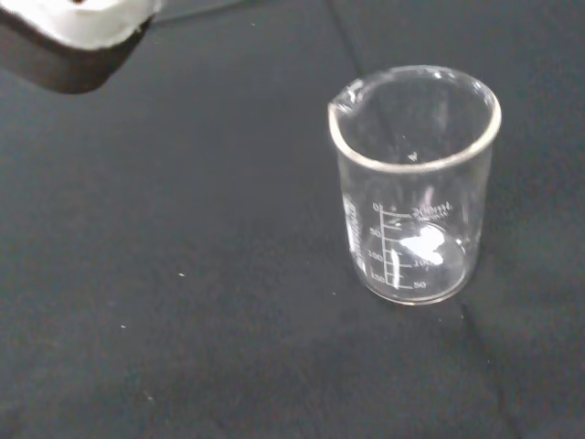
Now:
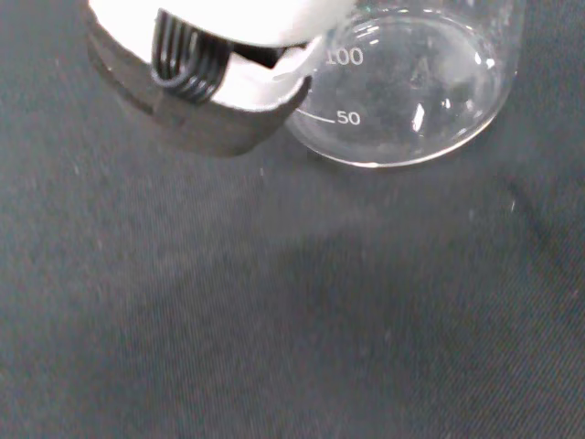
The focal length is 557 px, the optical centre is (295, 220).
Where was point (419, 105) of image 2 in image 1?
[417, 260]
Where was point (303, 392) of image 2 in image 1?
[353, 406]
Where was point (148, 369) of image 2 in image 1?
[279, 392]
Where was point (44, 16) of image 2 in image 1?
[214, 196]
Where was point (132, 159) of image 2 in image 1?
[266, 283]
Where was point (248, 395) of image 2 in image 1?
[327, 406]
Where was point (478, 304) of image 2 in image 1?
[441, 367]
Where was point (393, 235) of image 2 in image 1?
[401, 330]
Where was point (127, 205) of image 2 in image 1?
[265, 308]
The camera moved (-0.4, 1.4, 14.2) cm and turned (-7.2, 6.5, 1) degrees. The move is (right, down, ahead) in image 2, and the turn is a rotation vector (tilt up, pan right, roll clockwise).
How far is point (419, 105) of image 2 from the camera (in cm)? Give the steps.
In image 1: (417, 260)
Lens distortion: small
With the camera's turn undone = (417, 260) rotated by (7.2, -6.5, -1) degrees = (352, 188)
Disparity in y = 188 - 105 = 83 px
Pixels from centre = 188 - 220 = -32 px
Depth = (focal length * move down - pixels from centre * move ahead) / disparity = (557 * 1.4 - (-32) * 14.2) / 83 = (779.8 - (-454.4)) / 83 = 1234.2 / 83 = 14.9 cm
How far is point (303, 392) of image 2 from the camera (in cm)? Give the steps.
In image 1: (353, 406)
Lens distortion: small
With the camera's turn undone = (353, 406) rotated by (7.2, -6.5, -1) degrees = (291, 330)
Disparity in y = 330 - 392 = -62 px
Pixels from centre = 330 - 220 = 110 px
Depth = (focal length * move down - pixels from centre * move ahead) / disparity = (557 * 1.4 - 110 * 14.2) / (-62) = (779.8 - 1562) / (-62) = -782.2 / (-62) = 12.6 cm
